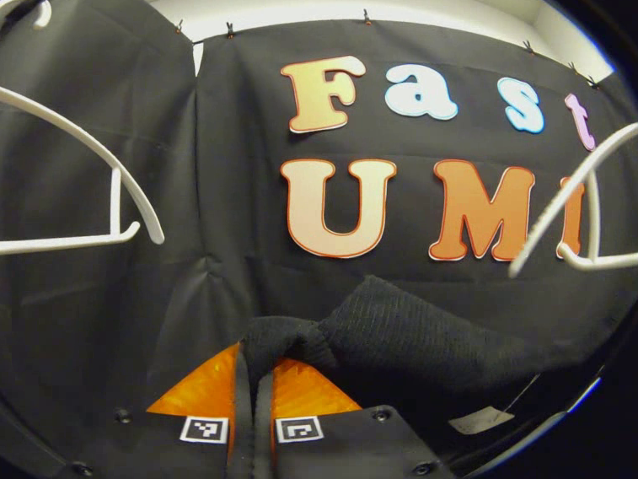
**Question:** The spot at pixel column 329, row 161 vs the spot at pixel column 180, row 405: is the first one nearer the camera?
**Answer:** No

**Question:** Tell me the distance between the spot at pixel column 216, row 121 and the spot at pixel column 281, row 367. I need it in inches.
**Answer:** Approximately 33.8 inches

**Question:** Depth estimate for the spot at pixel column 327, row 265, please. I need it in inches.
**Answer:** Approximately 30.2 inches

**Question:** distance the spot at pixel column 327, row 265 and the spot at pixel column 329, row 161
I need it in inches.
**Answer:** Approximately 13.0 inches

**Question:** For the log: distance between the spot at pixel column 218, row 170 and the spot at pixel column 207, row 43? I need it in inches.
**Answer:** Approximately 27.2 inches

